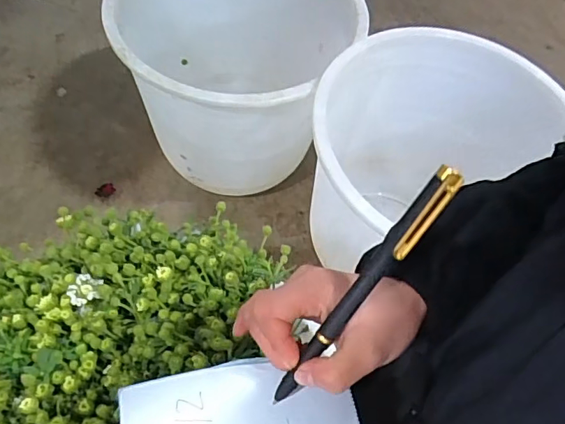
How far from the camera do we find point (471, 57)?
1314 millimetres

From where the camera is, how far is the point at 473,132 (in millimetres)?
1452

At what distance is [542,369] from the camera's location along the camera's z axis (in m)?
0.216

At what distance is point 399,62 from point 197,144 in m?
0.539

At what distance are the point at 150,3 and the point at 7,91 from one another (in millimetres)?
802

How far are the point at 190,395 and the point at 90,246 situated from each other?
37.6 cm

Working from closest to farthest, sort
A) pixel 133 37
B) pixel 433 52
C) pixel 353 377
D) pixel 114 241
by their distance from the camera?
pixel 353 377 → pixel 114 241 → pixel 433 52 → pixel 133 37

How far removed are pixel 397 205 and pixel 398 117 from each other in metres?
0.264

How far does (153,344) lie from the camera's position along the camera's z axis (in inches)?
20.09

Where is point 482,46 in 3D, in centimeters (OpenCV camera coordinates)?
(48.3, -39.6, 129.8)

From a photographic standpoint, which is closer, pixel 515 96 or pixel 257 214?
pixel 515 96

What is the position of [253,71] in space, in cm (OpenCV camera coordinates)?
(-10.1, -45.5, 171.8)

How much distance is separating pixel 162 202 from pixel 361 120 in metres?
0.648

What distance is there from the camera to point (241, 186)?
1488 mm

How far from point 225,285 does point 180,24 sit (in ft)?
3.755

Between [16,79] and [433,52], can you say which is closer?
[433,52]

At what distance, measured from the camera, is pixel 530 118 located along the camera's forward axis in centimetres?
142.6

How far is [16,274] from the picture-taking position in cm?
58.0

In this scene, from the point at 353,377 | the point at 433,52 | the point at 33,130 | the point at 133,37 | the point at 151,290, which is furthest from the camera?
the point at 33,130

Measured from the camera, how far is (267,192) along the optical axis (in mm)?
1617

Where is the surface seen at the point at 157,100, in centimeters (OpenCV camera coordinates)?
(-29.2, -25.3, 119.3)

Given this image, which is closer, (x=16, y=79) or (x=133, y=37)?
(x=133, y=37)

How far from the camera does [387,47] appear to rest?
4.101 ft
